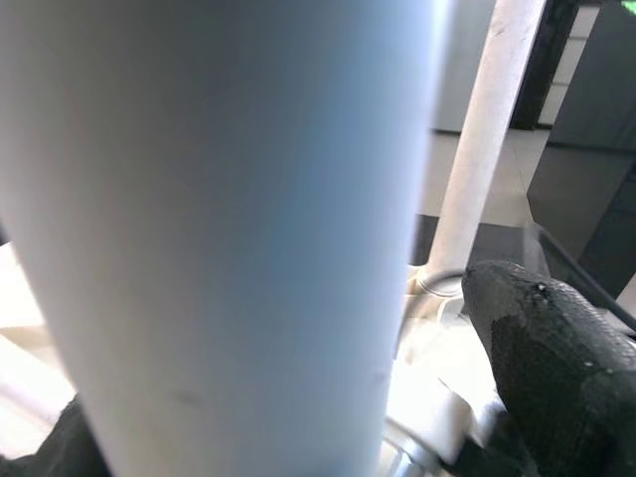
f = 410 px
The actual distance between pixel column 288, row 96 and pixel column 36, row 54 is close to 3 cm.
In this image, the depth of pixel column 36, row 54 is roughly 5 cm.
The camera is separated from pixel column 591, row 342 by 6 cm.
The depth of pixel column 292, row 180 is 5 cm.
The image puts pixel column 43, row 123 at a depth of 5 cm.
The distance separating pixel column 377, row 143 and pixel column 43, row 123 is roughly 4 cm.
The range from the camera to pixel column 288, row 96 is 5 cm.
